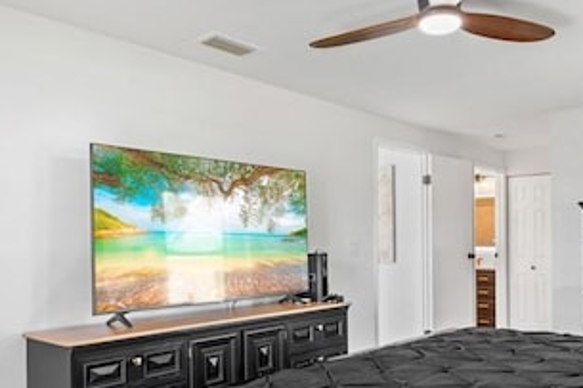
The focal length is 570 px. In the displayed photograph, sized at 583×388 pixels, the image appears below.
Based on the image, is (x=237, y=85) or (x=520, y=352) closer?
(x=520, y=352)

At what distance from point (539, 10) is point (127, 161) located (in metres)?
2.39

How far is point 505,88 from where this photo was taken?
4.44 metres

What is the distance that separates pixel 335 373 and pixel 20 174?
204cm

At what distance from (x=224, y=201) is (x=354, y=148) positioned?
1.72 metres

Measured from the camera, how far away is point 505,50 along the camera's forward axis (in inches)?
141

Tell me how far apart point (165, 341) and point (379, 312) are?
2.97m

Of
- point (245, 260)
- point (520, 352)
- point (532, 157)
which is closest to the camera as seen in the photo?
point (520, 352)

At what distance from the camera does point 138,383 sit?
9.66ft

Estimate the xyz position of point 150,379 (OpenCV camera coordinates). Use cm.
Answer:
(-71, 96, 299)

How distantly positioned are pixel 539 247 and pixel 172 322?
17.4 ft

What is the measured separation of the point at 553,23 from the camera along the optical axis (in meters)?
3.13

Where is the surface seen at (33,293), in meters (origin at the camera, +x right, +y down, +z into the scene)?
(-1.34, 0.54, 3.19)

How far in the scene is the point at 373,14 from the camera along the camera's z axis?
310 cm

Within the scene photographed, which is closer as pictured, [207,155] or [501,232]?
[207,155]

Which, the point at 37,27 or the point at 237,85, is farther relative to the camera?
the point at 237,85

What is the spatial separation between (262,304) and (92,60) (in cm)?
192

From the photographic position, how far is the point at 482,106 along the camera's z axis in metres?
4.99

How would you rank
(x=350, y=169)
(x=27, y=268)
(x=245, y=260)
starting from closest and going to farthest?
(x=27, y=268)
(x=245, y=260)
(x=350, y=169)

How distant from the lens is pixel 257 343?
349 cm

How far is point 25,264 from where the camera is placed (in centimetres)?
317

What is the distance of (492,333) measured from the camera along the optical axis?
2798 millimetres

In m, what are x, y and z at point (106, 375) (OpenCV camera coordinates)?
(-0.88, 0.88, 2.84)
